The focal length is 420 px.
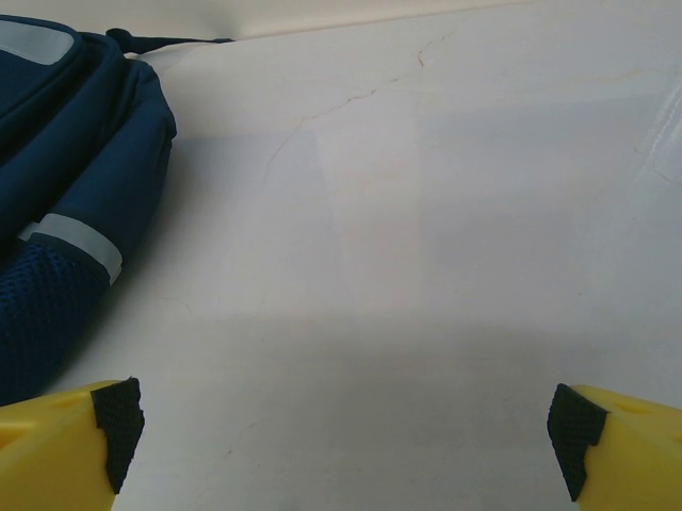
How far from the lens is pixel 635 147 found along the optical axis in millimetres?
228

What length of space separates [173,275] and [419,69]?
23.0cm

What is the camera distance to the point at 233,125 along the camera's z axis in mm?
295

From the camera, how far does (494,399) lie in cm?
15.4

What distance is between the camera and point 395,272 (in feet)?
0.642

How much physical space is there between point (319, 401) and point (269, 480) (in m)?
0.032

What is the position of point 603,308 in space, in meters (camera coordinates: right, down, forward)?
(0.110, 0.022, 0.170)

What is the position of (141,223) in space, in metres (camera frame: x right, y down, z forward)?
(-0.099, -0.015, 0.209)

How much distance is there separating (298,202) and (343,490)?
0.146 metres

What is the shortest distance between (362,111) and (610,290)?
186 millimetres

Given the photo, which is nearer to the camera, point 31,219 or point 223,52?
point 31,219

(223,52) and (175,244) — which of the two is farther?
(223,52)

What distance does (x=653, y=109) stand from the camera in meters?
0.246

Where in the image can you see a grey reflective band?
(75, 243)

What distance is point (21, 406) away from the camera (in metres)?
0.078

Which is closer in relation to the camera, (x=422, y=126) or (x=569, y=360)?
(x=569, y=360)

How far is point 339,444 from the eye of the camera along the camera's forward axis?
151 mm

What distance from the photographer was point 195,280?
0.209 meters
